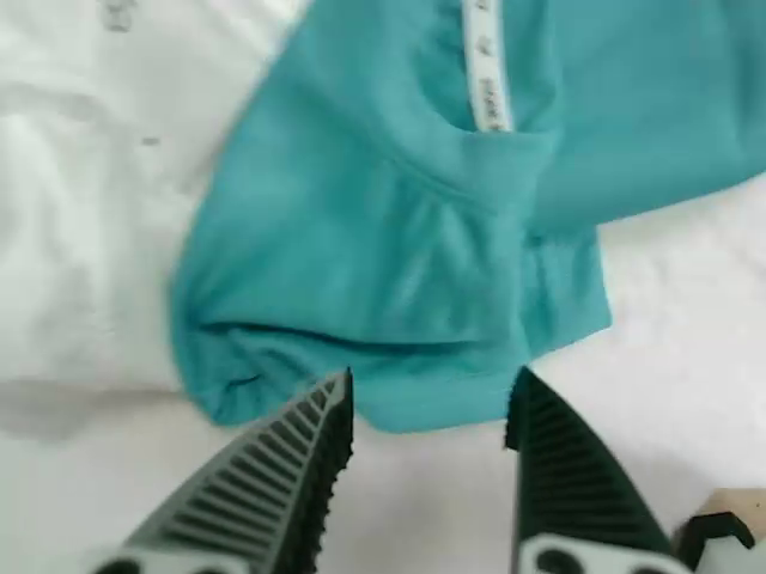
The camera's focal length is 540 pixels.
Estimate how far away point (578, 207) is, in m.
0.173
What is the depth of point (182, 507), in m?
0.087
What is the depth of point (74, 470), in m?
0.272
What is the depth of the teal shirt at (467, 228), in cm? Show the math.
Actual size ≈ 12.5 cm
Edge pixels: (467, 61), (467, 422)
Size in pixels = 422 - 61 = 361 px
Depth = focal length × actual size / size in pixels = 540 × 12.5 / 361 = 18.7 cm
